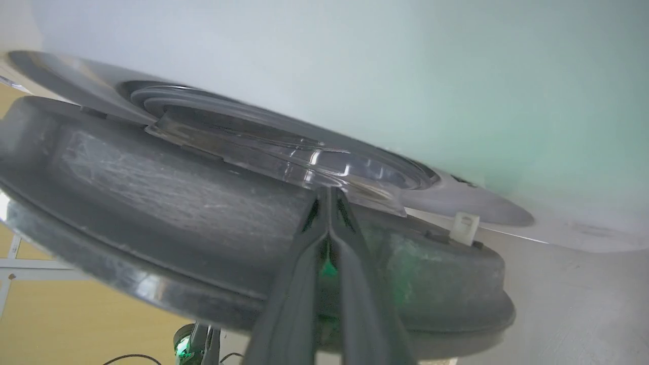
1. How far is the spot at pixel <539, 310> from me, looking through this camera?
I'd say 45.9 cm.
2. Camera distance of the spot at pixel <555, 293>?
About 44.9 cm from the camera.
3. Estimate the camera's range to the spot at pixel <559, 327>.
Roughly 43.4 cm from the viewpoint.
